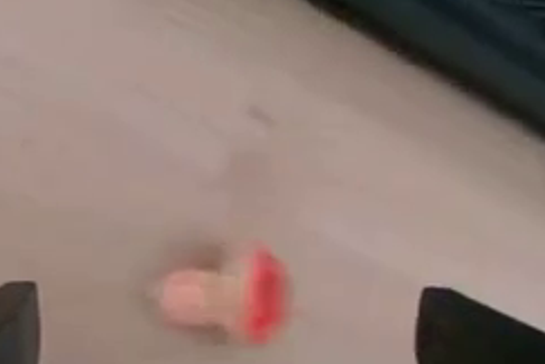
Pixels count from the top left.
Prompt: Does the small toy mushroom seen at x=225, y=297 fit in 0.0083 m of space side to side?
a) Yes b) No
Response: b

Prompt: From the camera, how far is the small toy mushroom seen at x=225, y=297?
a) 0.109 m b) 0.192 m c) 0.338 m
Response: b

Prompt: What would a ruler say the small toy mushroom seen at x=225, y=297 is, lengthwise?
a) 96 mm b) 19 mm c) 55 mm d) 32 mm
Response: d

